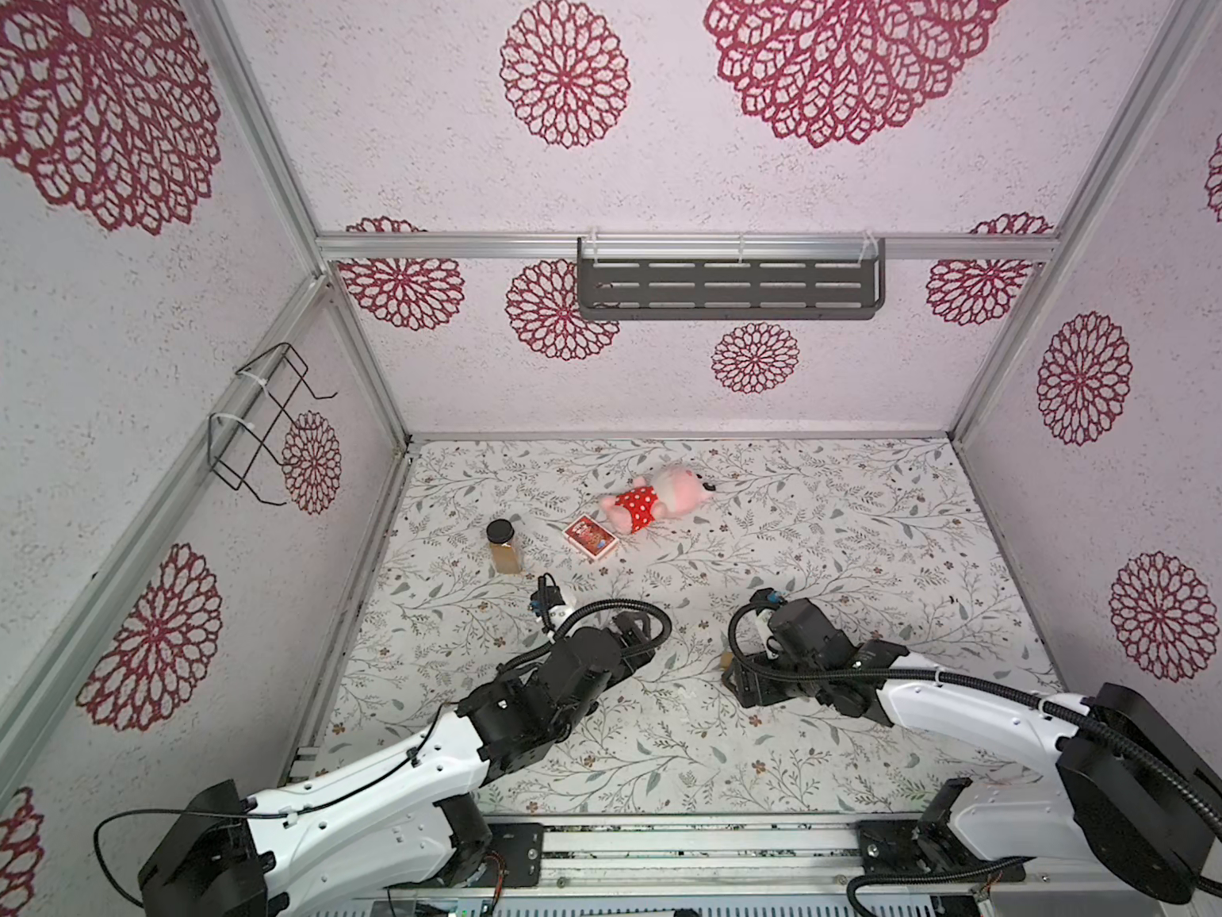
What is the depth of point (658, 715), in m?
0.874
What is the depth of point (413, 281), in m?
1.010
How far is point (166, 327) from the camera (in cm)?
67.6
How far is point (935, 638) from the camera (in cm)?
94.7
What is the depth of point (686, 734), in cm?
85.4
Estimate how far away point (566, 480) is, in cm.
116.4
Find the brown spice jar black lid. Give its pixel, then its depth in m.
(504, 554), 0.974 m
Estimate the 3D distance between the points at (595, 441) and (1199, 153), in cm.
99.3
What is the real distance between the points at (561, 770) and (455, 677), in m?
0.221
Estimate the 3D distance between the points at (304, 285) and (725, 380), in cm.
75.3
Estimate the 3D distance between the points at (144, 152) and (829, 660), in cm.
94.5
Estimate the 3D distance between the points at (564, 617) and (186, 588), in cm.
49.9
